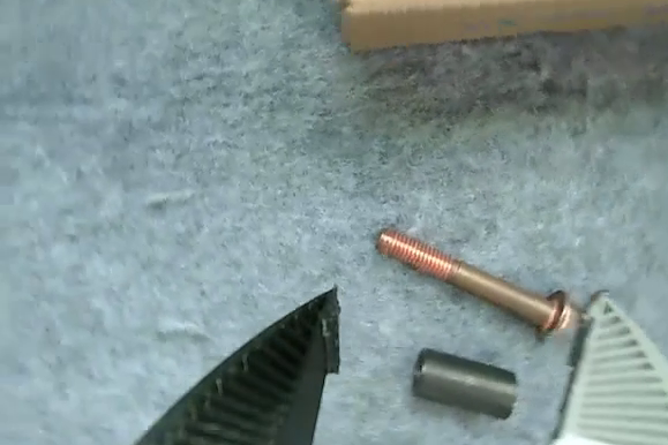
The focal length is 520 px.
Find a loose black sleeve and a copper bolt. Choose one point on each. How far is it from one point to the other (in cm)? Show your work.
Loose black sleeve: pixel (464, 383), depth ~ 17.8 cm
Copper bolt: pixel (473, 280), depth ~ 18.1 cm
Gap in the image plane ~ 3.5 cm
Depth gap = 18.1 - 17.8 = 0.3 cm
Straight-line distance = sqrt(gap in the image plane**2 + depth gap**2) = sqrt(3.5**2 + 0.3**2) = 3.5 cm
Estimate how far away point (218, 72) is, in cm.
18.1
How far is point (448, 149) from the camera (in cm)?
18.1
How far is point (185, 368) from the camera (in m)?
0.20
